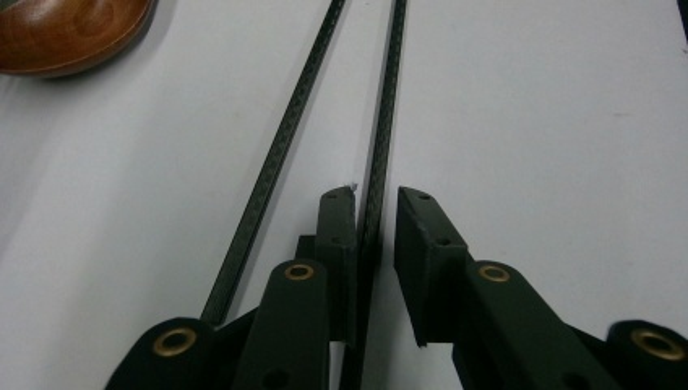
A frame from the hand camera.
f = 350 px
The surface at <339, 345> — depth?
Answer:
96 mm.
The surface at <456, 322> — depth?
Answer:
74 mm.
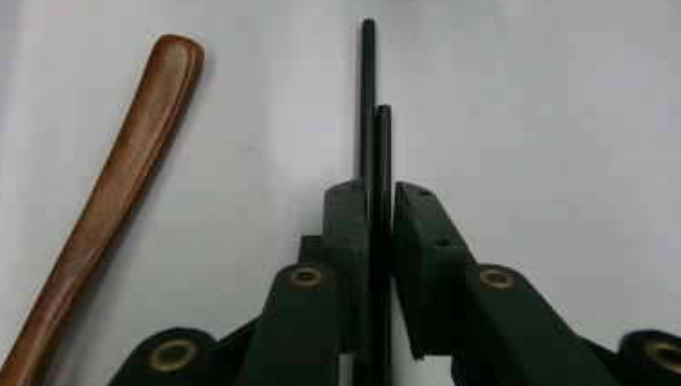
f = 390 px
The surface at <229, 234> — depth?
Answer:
114 mm.
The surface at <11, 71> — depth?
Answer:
127 mm.
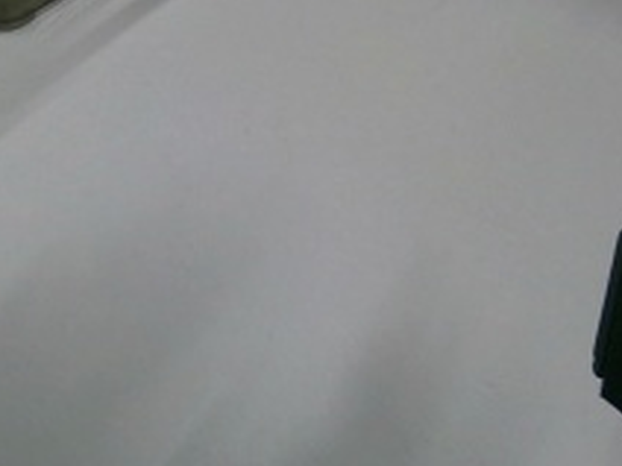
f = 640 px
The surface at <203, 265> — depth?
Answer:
173 mm.
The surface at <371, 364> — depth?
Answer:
165 mm.
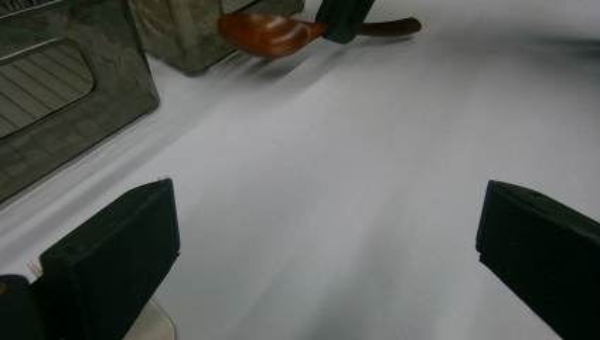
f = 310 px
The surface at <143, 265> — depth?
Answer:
68 mm.
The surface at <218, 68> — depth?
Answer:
236 mm.
